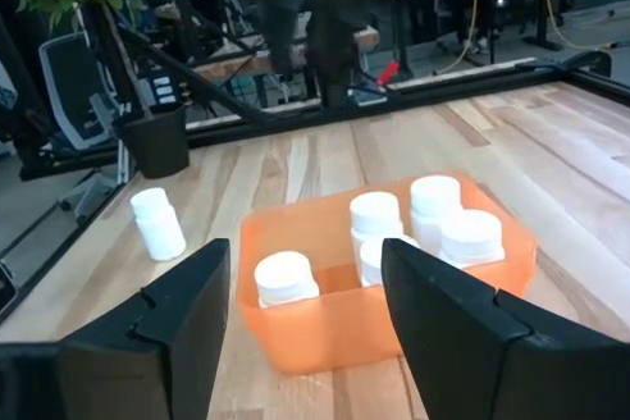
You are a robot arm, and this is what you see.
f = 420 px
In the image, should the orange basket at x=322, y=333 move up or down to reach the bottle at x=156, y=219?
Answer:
Up.
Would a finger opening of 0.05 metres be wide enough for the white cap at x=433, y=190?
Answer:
Yes.
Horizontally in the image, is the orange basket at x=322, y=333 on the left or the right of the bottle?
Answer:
Right.
